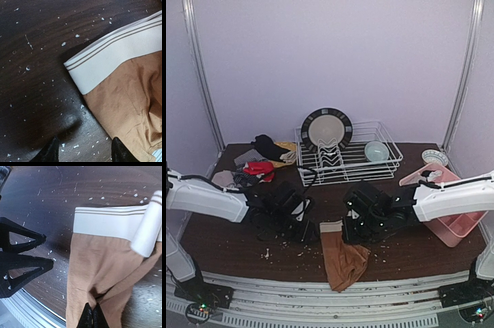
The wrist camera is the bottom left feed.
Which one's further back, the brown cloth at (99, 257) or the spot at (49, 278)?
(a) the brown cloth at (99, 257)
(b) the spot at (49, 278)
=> (b)
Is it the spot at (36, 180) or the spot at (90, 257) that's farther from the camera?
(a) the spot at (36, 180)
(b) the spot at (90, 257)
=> (a)
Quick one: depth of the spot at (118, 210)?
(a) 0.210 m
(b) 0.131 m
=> (b)
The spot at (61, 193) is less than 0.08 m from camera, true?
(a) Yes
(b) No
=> (b)
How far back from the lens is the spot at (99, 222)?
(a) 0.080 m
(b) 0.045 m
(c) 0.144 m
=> (c)
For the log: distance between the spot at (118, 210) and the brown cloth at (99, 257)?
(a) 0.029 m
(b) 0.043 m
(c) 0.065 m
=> (c)
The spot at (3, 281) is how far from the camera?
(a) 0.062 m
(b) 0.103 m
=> (b)
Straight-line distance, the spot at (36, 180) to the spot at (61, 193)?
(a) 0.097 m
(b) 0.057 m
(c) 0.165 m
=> (a)
